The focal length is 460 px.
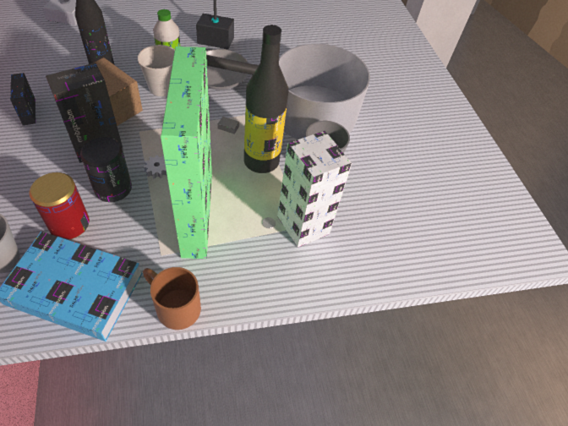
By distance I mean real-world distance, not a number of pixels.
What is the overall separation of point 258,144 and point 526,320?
141.8 centimetres

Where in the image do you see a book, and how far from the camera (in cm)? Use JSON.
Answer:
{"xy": [71, 285], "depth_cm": 72.5}

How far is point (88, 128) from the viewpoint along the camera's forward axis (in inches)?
34.25

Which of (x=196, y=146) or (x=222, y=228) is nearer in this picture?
(x=196, y=146)

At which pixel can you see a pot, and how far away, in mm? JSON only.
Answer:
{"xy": [316, 83], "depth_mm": 1119}

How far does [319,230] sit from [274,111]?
0.228 meters

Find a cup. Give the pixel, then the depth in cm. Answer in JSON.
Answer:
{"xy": [157, 60], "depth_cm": 106.0}

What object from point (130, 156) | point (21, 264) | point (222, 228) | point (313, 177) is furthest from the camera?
point (130, 156)

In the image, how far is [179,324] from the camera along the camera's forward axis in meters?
0.719

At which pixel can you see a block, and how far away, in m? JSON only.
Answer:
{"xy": [228, 125], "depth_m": 1.002}

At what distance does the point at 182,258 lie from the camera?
813mm

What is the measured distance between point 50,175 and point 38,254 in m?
0.137

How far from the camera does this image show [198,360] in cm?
157.4

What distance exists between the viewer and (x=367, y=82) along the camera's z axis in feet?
3.246

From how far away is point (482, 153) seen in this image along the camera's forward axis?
3.419 ft

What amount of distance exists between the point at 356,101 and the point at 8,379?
1204 mm

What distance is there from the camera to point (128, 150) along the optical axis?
954 mm

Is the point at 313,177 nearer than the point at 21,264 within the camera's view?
Yes

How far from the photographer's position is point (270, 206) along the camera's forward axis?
2.957 ft

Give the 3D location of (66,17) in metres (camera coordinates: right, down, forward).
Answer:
(-0.578, -0.521, 1.183)

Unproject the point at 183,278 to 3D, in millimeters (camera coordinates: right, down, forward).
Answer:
(-163, 107, 740)
